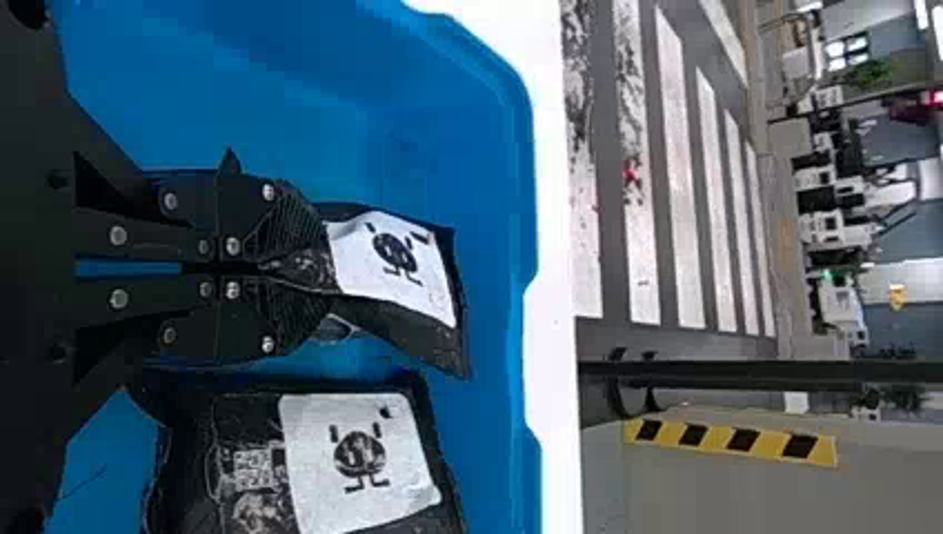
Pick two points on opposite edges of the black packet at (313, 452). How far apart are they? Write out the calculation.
Actual size: about 11.7 cm
Endpoints: (159, 452), (441, 452)
Size in the image = 441 - 159 = 282 px
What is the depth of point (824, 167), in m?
6.499
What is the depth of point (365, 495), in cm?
19.2
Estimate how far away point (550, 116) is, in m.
0.458
